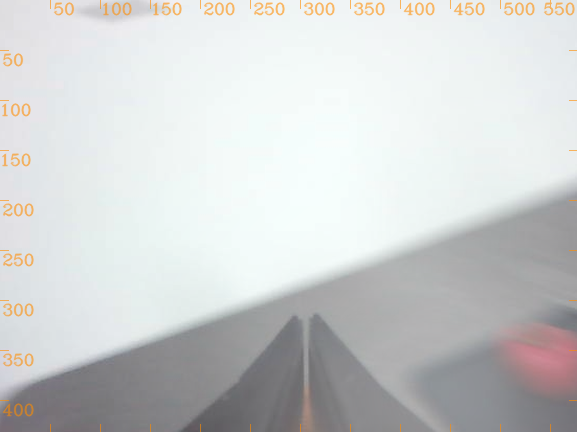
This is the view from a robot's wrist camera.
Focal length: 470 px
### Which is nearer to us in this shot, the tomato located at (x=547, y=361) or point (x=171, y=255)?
The tomato located at (x=547, y=361).

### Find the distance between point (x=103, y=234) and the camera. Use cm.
70.8 cm.

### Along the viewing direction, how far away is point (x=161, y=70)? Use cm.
68.4 cm.

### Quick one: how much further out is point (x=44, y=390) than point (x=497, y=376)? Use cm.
15.3 cm.

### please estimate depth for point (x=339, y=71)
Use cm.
75.6 cm.

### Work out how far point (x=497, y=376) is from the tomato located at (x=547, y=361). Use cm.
7.7 cm.

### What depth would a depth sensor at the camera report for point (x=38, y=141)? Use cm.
65.8 cm.

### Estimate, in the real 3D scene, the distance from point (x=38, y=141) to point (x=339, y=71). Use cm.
44.9 cm.

